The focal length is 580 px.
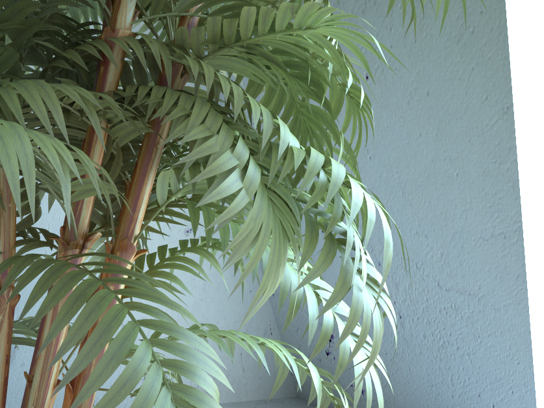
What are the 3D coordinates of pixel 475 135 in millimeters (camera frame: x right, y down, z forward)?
(526, -177, 1512)

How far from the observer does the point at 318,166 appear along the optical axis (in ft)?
1.78

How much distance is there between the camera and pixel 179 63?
0.70m

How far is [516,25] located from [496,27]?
54 millimetres

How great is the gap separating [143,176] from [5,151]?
1.02ft

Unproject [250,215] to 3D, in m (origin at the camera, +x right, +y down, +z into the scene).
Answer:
(-0.02, 0.01, 0.51)

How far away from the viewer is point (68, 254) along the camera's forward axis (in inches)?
25.5

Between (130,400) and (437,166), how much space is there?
134cm

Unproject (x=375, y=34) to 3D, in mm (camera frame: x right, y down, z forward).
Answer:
(282, -460, 1571)

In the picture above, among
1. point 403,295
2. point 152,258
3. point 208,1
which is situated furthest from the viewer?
point 403,295

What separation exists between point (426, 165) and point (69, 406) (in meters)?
1.22

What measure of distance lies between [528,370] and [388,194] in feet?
2.17

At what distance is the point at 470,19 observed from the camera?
1.38m

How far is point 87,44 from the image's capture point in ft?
2.09

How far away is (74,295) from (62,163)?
0.13 metres

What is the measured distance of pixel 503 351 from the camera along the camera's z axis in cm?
178

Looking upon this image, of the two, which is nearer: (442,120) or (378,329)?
(378,329)

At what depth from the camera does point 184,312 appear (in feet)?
1.92

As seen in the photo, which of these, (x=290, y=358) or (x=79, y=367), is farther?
(x=290, y=358)

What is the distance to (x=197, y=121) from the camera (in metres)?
0.56

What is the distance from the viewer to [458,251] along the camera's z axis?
1.72 meters

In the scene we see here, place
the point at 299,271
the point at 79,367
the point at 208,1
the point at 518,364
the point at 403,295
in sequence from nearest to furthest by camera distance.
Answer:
the point at 79,367 < the point at 299,271 < the point at 208,1 < the point at 518,364 < the point at 403,295

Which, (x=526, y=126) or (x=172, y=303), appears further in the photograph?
(x=526, y=126)
